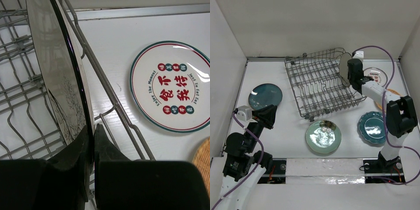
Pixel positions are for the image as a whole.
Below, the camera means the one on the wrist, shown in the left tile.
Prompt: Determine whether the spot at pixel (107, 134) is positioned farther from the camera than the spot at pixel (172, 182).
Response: yes

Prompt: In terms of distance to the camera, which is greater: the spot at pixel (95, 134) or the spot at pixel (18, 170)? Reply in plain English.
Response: I think the spot at pixel (95, 134).

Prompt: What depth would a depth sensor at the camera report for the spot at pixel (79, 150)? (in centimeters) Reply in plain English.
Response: The spot at pixel (79, 150) sits about 8.9 cm away.

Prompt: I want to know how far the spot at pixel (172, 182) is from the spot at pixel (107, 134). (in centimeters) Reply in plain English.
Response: Approximately 26.7 cm.

